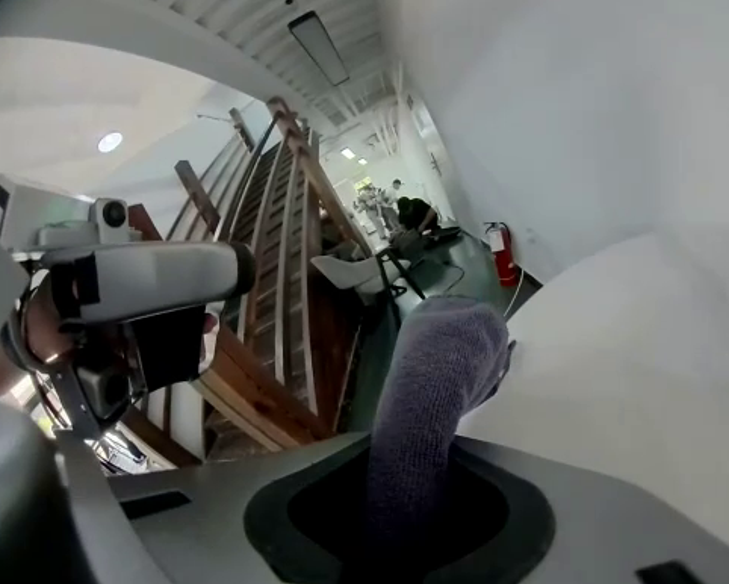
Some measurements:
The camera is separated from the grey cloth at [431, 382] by 8.3 cm.
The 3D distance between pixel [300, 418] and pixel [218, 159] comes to 436.1 cm.
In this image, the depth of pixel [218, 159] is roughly 339.9 cm.
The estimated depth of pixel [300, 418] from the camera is 77.3 cm.
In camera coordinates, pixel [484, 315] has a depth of 10.5 cm.
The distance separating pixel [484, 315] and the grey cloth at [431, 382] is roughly 4.8 cm.
